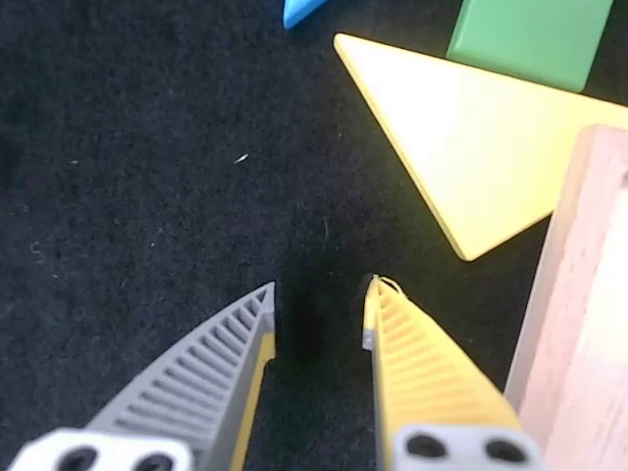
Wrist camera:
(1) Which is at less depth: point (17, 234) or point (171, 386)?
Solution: point (171, 386)
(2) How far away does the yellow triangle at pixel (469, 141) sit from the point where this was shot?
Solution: about 0.119 m
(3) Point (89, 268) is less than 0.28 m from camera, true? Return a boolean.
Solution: true
